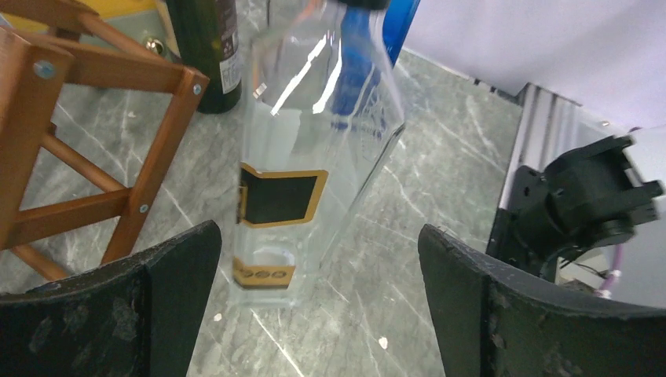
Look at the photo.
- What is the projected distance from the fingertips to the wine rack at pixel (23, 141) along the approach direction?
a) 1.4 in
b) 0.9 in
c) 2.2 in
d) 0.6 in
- a
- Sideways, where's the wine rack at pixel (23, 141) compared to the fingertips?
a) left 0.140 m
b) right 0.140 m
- a
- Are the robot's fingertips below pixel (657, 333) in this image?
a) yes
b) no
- b
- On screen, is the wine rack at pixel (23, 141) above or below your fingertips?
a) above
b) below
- a
